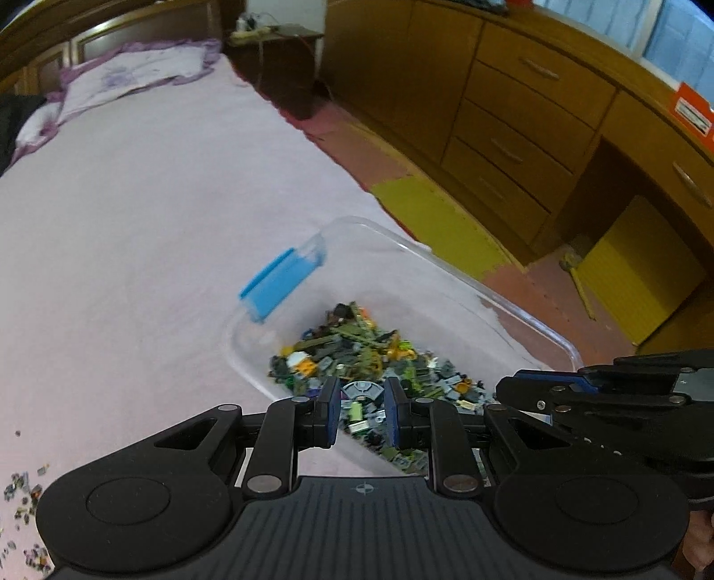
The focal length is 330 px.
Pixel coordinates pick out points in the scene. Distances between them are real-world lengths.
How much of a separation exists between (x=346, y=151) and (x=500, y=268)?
86.8 cm

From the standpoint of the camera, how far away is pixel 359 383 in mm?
308

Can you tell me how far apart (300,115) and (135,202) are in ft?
4.258

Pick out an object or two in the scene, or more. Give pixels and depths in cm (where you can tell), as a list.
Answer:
- wooden dresser (513, 112): 87.2 cm
- clear plastic bin (443, 267)
- blue latch (279, 283): 29.6 cm

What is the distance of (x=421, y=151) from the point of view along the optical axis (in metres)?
1.338

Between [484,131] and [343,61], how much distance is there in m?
0.991

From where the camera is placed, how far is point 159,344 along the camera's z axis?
344 mm

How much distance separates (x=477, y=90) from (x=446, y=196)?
485mm

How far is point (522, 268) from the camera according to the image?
1150mm

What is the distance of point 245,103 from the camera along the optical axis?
0.757 metres

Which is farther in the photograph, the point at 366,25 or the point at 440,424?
the point at 366,25

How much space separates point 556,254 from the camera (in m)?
1.229

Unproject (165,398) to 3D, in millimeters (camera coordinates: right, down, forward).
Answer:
(-219, 103, 308)

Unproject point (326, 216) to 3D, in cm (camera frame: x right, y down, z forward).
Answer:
(-6.0, -13.9, 50.6)

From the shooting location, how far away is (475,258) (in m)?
1.147

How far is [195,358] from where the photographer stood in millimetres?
342

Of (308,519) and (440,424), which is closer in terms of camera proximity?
(308,519)

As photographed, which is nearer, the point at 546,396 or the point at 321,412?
the point at 321,412
